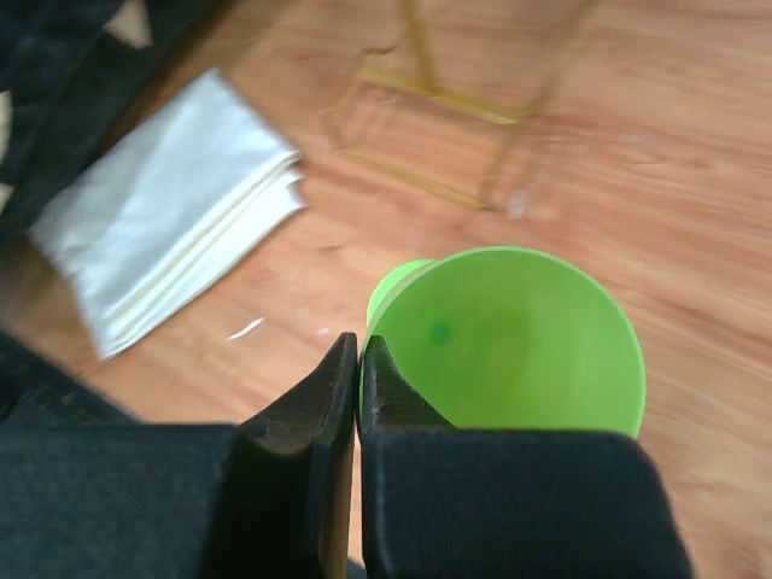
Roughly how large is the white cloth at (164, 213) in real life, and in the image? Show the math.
Actual span ≈ 23.5 cm
Opposite edges: (75, 290), (267, 126)
Span in pixels = √((267 − 75)² + (290 − 126)²) = 253 px
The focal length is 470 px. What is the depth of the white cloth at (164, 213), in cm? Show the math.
Distance = focal length × actual span ÷ span in pixels = 470 × 23.5 ÷ 253 = 43.7 cm
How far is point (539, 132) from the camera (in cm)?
38.2
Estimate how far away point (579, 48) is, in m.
0.393
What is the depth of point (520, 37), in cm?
41.0
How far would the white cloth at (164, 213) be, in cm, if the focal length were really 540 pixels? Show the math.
Distance = focal length × actual span ÷ span in pixels = 540 × 23.5 ÷ 253 = 50.2 cm
